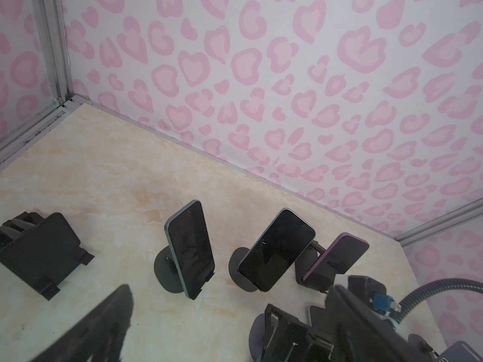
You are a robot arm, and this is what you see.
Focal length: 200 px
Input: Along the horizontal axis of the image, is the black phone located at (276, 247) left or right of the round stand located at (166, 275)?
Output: right
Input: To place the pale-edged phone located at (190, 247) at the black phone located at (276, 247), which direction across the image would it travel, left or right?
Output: right
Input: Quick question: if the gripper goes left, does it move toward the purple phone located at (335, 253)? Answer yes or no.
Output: no
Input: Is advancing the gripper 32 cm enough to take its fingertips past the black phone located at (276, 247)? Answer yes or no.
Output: yes
